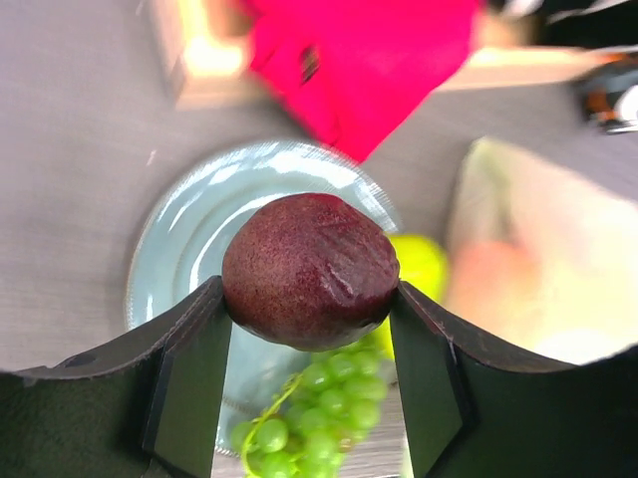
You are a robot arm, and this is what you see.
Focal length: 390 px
- Point (552, 239) or the dark plum at (309, 267): which one is farther away from the camera?
- Point (552, 239)
- Find the distance between point (377, 149) and the camera.
- 336 millimeters
- How far is point (413, 212) from where the picture was taken?
- 352 millimeters
